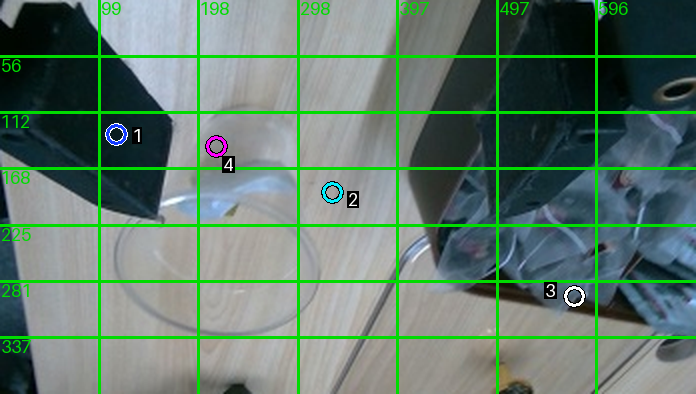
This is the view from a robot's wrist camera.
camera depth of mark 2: 25.6 cm.
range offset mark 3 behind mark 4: 3.8 cm.
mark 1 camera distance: 8.5 cm.
